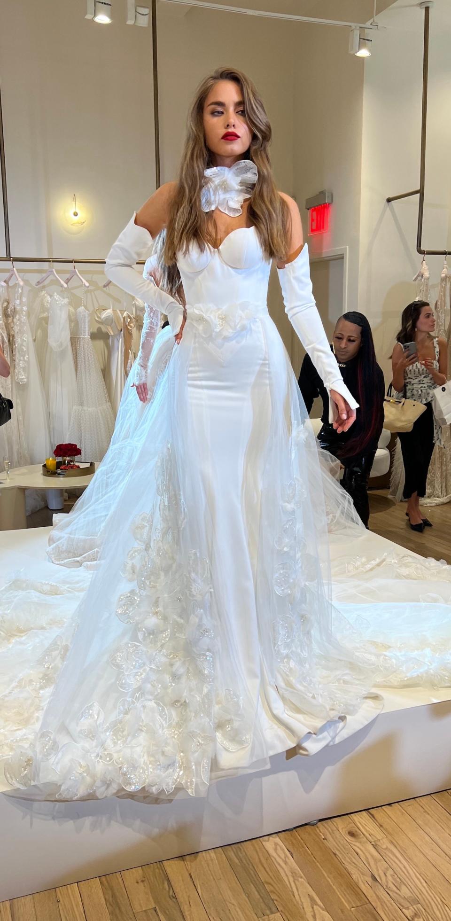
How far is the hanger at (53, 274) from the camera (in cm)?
539.1
